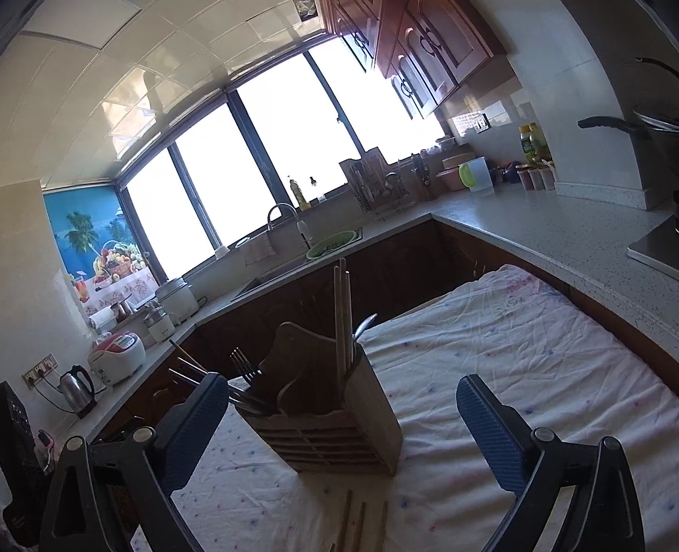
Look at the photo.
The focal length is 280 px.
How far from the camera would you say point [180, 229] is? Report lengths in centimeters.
211 centimeters
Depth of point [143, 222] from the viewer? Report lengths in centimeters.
211 centimeters
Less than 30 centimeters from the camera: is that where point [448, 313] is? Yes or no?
No
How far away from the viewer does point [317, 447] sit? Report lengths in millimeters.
262 millimeters
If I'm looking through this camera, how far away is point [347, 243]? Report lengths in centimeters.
145 centimeters
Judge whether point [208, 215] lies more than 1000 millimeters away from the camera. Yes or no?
Yes
